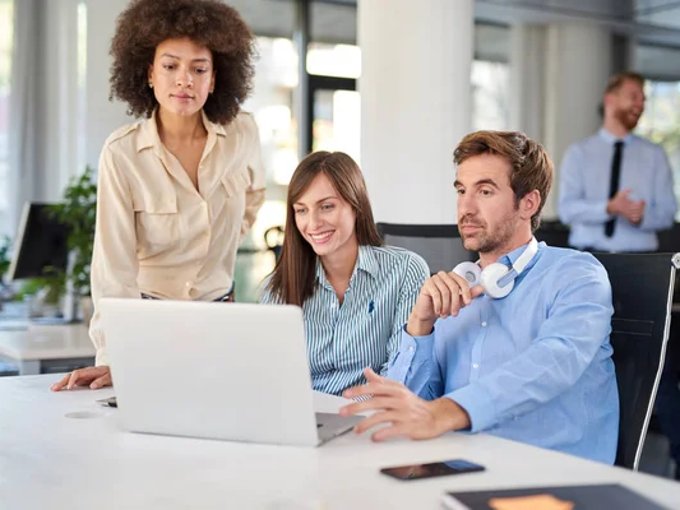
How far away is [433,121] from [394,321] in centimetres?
245

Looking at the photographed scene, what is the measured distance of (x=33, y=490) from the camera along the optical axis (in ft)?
4.30

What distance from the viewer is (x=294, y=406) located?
150 cm

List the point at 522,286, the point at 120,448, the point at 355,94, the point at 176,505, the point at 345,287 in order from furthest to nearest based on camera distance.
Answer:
the point at 355,94
the point at 345,287
the point at 522,286
the point at 120,448
the point at 176,505

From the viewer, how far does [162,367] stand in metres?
1.56

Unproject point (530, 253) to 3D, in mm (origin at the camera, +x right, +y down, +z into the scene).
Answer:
(399, -4, 2011)

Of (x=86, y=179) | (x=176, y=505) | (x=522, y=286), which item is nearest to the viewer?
(x=176, y=505)

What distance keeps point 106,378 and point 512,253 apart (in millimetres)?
941

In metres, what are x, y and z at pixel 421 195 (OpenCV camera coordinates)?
(0.40, -0.29, 4.70)

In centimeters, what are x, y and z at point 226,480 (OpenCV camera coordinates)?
(-16, 32, 136)

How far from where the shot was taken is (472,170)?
6.82 ft

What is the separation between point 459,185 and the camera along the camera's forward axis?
6.87 feet

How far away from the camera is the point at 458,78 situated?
15.3 ft

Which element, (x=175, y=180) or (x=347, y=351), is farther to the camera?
(x=175, y=180)

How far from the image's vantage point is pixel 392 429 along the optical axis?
1.54m

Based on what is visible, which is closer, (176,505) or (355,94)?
(176,505)

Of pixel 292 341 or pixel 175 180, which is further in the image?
pixel 175 180

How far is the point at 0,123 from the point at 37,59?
24.8 inches

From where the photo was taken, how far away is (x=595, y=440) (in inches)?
74.0

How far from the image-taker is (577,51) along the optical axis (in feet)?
33.3

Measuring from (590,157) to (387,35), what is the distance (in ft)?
4.44

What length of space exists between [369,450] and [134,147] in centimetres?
151

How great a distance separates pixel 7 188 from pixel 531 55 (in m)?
5.58
